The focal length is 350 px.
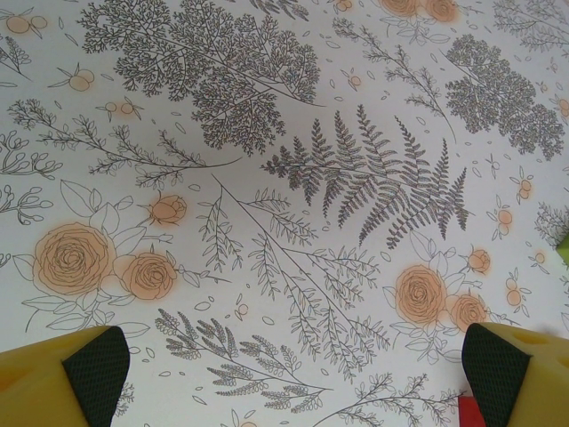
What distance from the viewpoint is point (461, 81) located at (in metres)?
0.282

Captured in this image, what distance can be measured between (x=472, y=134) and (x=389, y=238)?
11.7cm

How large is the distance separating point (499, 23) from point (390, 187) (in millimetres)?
199

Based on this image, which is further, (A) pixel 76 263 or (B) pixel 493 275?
(B) pixel 493 275

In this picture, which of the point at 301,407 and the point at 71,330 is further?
the point at 301,407

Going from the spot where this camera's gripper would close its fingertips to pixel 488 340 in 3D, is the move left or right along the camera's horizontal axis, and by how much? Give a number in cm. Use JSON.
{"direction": "right", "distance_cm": 4.7}

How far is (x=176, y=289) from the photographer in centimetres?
19.9

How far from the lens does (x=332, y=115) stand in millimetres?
246

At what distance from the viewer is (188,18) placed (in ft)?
0.759

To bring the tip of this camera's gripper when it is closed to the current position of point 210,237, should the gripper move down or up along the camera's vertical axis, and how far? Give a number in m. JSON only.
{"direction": "up", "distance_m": 0.020}

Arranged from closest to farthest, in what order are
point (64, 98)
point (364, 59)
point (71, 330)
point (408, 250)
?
point (71, 330) < point (64, 98) < point (408, 250) < point (364, 59)

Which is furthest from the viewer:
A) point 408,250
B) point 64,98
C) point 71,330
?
point 408,250

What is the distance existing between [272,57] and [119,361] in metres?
0.215

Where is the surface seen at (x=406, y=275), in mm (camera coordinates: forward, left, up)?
(237, -82, -42)

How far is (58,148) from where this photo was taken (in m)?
0.196

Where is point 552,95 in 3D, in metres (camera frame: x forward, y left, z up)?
(0.306, -0.237, 0.106)

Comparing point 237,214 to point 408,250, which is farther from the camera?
point 408,250

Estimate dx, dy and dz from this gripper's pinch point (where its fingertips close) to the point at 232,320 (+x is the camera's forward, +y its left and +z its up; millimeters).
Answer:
(110, 34, -28)

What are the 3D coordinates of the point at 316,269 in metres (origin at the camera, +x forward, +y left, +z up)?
(0.222, -0.019, -0.036)

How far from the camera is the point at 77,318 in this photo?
0.183 metres

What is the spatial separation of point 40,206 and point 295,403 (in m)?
0.183

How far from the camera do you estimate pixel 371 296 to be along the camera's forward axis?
0.747 feet

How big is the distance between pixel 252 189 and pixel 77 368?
0.513 feet

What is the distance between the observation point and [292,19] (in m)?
0.252

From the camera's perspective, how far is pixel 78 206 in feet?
0.635

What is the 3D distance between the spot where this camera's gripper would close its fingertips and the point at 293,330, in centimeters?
12.3
